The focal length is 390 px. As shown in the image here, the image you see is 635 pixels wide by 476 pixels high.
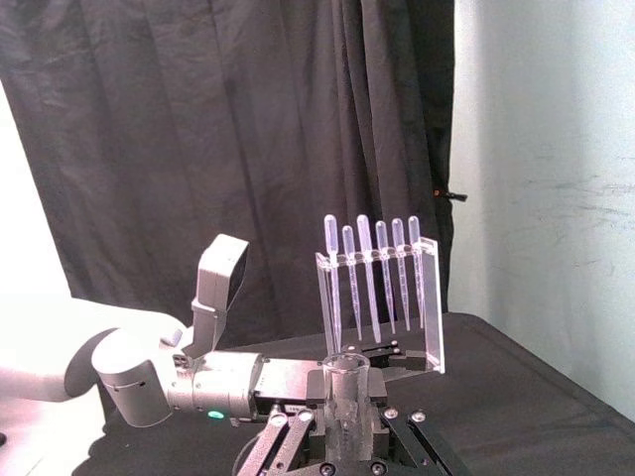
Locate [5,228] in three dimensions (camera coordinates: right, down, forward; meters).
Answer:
(-0.994, -0.050, 1.216)

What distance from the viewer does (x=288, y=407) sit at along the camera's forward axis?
328mm

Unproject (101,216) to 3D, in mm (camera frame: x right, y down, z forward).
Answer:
(-680, -86, 1202)

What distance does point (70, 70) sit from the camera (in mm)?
1119

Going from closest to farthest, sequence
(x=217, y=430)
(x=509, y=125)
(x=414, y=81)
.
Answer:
(x=217, y=430), (x=414, y=81), (x=509, y=125)

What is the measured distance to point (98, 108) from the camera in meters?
1.138

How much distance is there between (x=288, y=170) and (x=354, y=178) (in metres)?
0.257

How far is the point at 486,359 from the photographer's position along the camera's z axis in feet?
1.889

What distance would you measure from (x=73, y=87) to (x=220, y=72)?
435 millimetres

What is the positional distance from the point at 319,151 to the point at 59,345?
863 mm

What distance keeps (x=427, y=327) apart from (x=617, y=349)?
0.475 metres

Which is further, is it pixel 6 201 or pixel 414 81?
pixel 6 201

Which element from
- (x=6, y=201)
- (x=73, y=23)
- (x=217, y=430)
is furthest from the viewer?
(x=6, y=201)

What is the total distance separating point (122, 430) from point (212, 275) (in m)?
0.401

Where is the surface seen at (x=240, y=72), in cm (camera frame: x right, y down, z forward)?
(-23.2, -49.2, 111.5)

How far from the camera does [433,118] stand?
1064mm

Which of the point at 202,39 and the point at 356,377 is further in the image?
the point at 202,39

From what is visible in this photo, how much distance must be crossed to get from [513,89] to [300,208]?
64.6 centimetres

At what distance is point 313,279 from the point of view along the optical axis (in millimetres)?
1230

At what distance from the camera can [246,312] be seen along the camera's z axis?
1.258 m

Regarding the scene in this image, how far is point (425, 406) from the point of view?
0.489 meters

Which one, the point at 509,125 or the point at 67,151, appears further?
the point at 67,151

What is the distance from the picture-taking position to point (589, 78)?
2.375 feet
